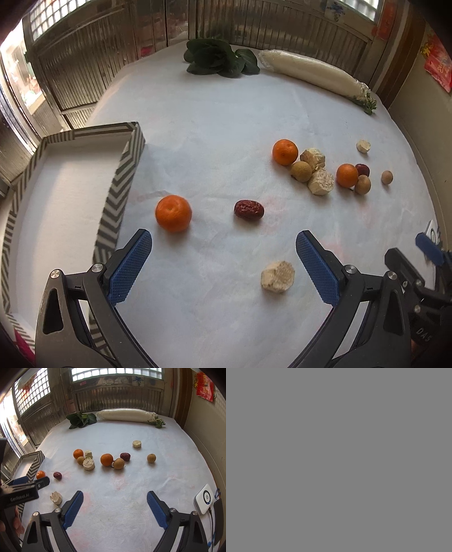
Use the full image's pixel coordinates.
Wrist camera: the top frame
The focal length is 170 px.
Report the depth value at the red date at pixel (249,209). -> Roughly 160 millimeters.
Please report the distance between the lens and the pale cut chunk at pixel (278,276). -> 126 millimeters, roughly.
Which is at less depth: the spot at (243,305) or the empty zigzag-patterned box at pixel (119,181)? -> The spot at (243,305) is in front.
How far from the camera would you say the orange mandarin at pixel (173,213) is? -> 140 millimeters or so.
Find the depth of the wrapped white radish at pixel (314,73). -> Roughly 311 millimeters.
